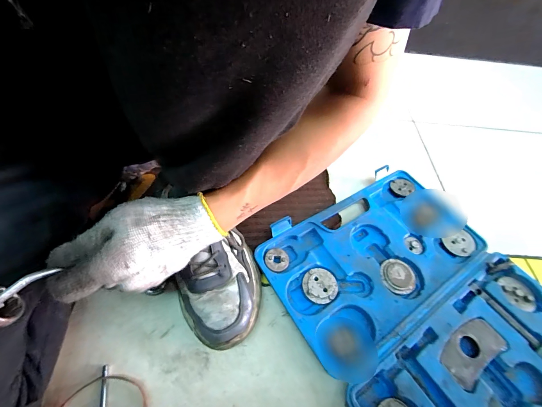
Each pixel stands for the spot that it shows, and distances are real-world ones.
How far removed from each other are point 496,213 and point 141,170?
1.48 meters

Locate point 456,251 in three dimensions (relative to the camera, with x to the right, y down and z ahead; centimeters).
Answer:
(30.7, 8.0, 44.1)

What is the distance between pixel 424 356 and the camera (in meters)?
0.33

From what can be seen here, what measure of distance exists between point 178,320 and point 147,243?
0.17 metres

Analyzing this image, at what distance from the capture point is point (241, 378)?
1.076 feet

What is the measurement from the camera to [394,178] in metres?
0.51

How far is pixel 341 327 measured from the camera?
0.35m

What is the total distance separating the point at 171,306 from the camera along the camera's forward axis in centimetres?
37.6

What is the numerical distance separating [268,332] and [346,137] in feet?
0.87

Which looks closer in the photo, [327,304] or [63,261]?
[63,261]

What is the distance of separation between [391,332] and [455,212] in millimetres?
270

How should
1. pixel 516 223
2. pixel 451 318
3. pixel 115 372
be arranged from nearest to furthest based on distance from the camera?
pixel 115 372 < pixel 451 318 < pixel 516 223

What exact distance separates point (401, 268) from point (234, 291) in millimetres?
248

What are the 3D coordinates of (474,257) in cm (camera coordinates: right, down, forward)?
(33.1, 8.7, 43.1)

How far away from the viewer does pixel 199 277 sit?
0.34 m

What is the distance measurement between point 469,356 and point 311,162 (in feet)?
1.06

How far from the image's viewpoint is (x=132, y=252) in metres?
0.23

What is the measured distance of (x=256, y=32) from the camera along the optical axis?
0.10 m

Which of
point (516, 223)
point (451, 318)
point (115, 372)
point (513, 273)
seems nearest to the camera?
point (115, 372)

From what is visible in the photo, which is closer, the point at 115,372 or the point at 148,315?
the point at 115,372

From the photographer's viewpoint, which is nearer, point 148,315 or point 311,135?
point 311,135

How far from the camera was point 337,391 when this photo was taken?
0.33m

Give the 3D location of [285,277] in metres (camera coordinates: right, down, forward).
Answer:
(0.021, 0.105, 0.386)
